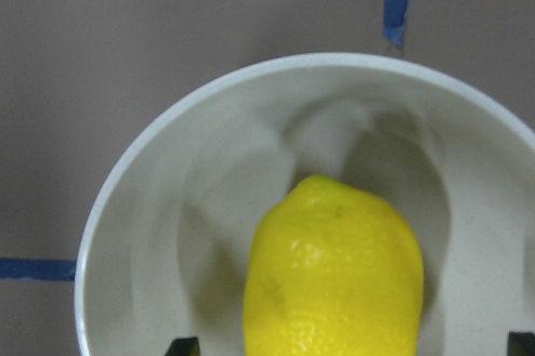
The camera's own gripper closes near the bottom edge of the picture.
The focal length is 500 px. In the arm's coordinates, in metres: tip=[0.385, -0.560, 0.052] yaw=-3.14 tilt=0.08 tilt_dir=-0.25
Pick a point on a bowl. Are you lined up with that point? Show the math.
Bowl: at (495, 210)
Where the gripper would land: (350, 345)
Gap right in the image ≈ 0.054 m
Gap up in the image ≈ 0.037 m
Image right, in the arm's axes = (cos(yaw), sin(yaw)) = (cos(-3.14), sin(-3.14)) = (-1.000, -0.002)
Image up, in the arm's axes = (-sin(yaw), cos(yaw)) = (0.002, -1.000)
Move = gap right * image right + gap up * image up = 0.054 * (-1.000, -0.002) + 0.037 * (0.002, -1.000) = (-0.054, -0.037) m
Goal = tip + move = (0.385, -0.560) + (-0.054, -0.037) = (0.331, -0.597) m
Length of the move = sqrt((-0.054)^2 + (-0.037)^2) = 0.065 m
Lined up (within 0.02 m)? 0.065 >= 0.02, so no
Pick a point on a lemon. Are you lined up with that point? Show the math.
Lemon: at (336, 277)
Where the gripper would land: (350, 345)
Gap right in the image ≈ -0.004 m
Gap up in the image ≈ 0.024 m
Image right, in the arm's axes = (cos(yaw), sin(yaw)) = (cos(-3.14), sin(-3.14)) = (-1.000, -0.002)
Image up, in the arm's axes = (-sin(yaw), cos(yaw)) = (0.002, -1.000)
Move = gap right * image right + gap up * image up = -0.004 * (-1.000, -0.002) + 0.024 * (0.002, -1.000) = (0.004, -0.024) m
Goal = tip + move = (0.385, -0.560) + (0.004, -0.024) = (0.389, -0.584) m
Length of the move = sqrt(0.004^2 + (-0.024)^2) = 0.024 m
Lined up (within 0.02 m)? 0.024 >= 0.02, so no
